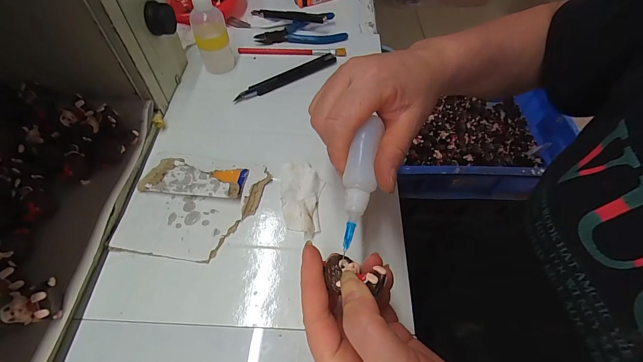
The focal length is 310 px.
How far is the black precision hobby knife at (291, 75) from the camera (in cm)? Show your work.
Opposite edges: (233, 100), (336, 56)
True size parallel to the image plane ≈ 14.1 cm
Size in the image = √((336 − 233)² + (100 − 56)²) = 112 px
Depth = focal length × true size / size in the image = 310 × 14.1 / 112 = 39.0 cm
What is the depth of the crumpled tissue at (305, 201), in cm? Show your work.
Opposite edges: (305, 163), (297, 231)
True size parallel to the image plane ≈ 6.4 cm
Size in the image = √((305 − 297)² + (231 − 163)²) = 68 px
Depth = focal length × true size / size in the image = 310 × 6.4 / 68 = 29.2 cm
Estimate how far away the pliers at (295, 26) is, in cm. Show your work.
Opposite edges: (254, 36), (348, 35)
True size parallel to the image plane ≈ 13.5 cm
Size in the image = √((348 − 254)² + (36 − 35)²) = 94 px
Depth = focal length × true size / size in the image = 310 × 13.5 / 94 = 44.5 cm
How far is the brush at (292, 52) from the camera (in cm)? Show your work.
Opposite edges: (237, 52), (346, 52)
True size parallel to the image plane ≈ 14.6 cm
Size in the image = 346 − 237 = 109 px
Depth = focal length × true size / size in the image = 310 × 14.6 / 109 = 41.5 cm
